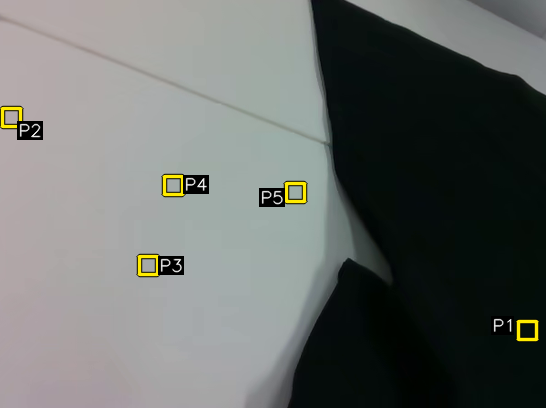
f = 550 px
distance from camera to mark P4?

0.289 metres

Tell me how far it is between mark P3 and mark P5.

0.114 metres

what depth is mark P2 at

0.272 metres

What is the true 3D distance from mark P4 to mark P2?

0.083 metres

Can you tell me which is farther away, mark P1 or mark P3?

Mark P1

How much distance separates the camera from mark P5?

0.330 metres

